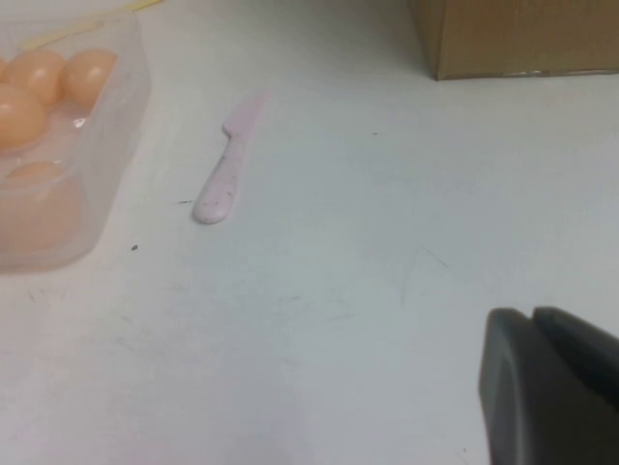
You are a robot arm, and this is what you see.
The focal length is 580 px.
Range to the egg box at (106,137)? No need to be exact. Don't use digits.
three hundred fifty-three millimetres
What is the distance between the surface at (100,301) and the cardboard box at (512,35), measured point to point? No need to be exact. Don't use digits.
three hundred thirty millimetres
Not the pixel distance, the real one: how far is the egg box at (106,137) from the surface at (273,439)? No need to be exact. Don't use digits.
two hundred thirteen millimetres
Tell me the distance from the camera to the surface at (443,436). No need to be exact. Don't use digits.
two hundred twenty-seven millimetres
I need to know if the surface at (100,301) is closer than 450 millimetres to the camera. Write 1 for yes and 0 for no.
1
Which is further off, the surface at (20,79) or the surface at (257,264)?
the surface at (20,79)
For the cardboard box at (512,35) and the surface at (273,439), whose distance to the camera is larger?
the cardboard box at (512,35)
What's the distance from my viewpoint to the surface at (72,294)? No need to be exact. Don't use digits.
three hundred five millimetres
